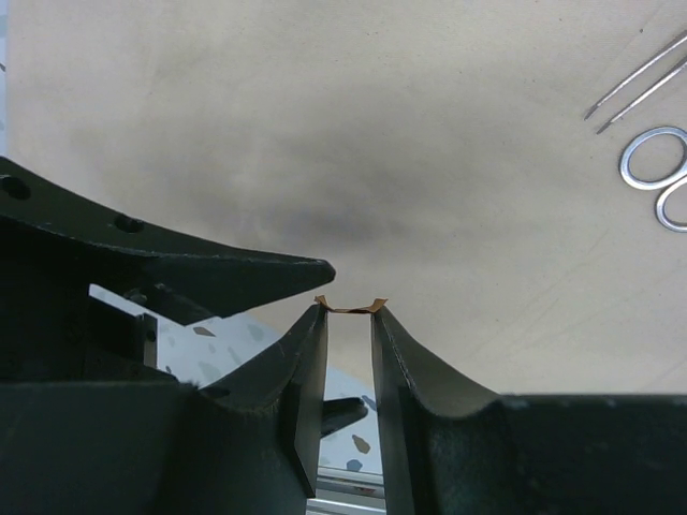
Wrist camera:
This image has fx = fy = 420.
[request] Is the surface at x=119, y=322 less than 40 cm from the camera?
[reply] yes
[request] Please compare the surface at x=392, y=468 and the surface at x=148, y=113 and say which is nearer to the camera. Reply in plain English.
[reply] From the camera's viewpoint, the closer of the surface at x=392, y=468 and the surface at x=148, y=113 is the surface at x=392, y=468.
[request] distance camera the surface at x=480, y=266
Reply in plain English.
[reply] The surface at x=480, y=266 is at a depth of 22.9 cm.
[request] camera to the surface at x=292, y=483 distance pls
Reply in plain English.
[reply] The range from the camera to the surface at x=292, y=483 is 8.1 cm.
[request] The surface at x=246, y=121 is how far from the camera? Reply in plain English.
[reply] The surface at x=246, y=121 appears at a camera distance of 23.0 cm.
[request] Depth reading at the surface at x=191, y=295? Reply in plain English.
[reply] The camera sees the surface at x=191, y=295 at a depth of 16.8 cm.
